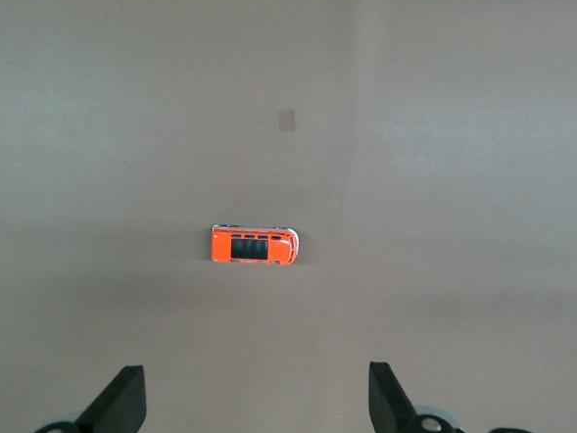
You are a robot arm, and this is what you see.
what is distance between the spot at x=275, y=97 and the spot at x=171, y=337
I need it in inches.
~15.6 in
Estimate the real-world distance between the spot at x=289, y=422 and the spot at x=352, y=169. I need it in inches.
It's about 16.4 in.
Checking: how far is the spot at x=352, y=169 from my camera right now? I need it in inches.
Estimated at 22.2 in.
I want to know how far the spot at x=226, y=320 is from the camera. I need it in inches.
Roughly 22.9 in from the viewpoint.
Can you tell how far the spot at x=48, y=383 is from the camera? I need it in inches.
Estimated at 22.8 in.
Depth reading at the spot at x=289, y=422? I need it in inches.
23.8 in from the camera.
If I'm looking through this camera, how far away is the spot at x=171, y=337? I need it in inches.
Approximately 22.9 in.
